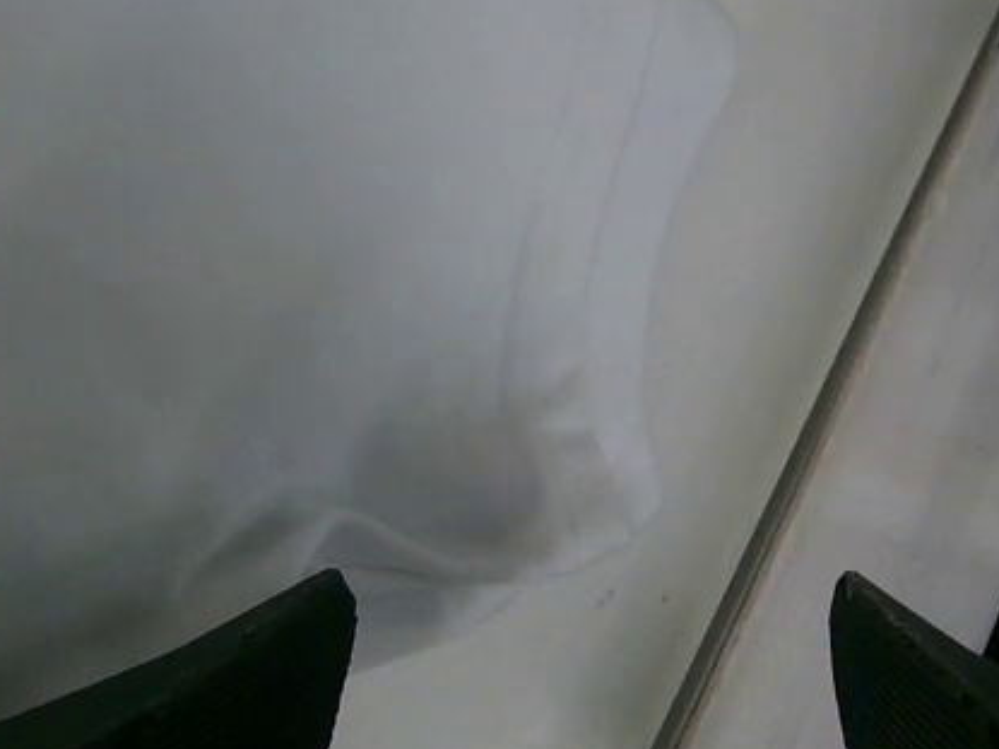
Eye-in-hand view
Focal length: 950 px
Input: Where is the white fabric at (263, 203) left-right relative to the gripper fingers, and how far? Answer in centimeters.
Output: 5.9cm to the left
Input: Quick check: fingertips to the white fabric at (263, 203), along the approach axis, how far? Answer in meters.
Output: 0.064m
